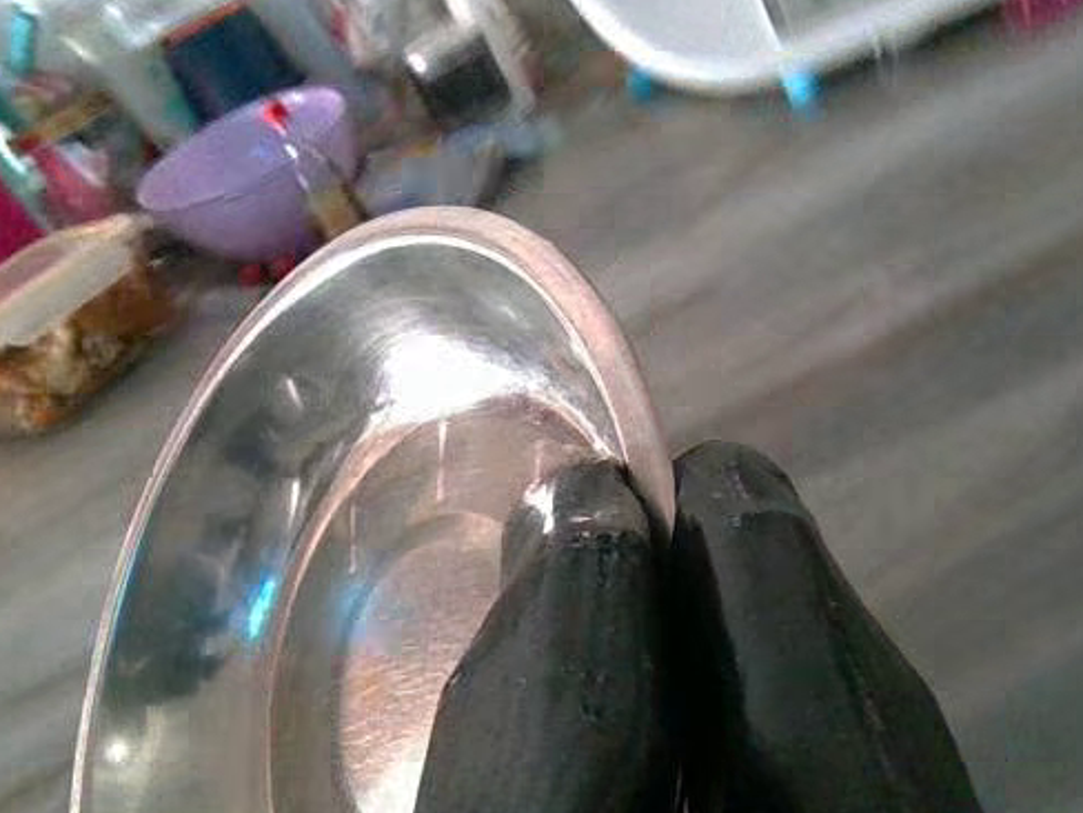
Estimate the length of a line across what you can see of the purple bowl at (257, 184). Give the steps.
Actual size: about 12.0 cm
Edge pixels: (156, 218), (356, 151)
Size in the image = sqrt((356 - 156)^2 + (218 - 151)^2) = 211 px
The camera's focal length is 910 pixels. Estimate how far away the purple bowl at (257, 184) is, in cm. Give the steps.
Depth = focal length * actual size / size in the image = 910 * 12.0 / 211 = 51.8 cm
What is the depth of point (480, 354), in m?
0.161
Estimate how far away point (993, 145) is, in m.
0.302
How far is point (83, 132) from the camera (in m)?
0.627
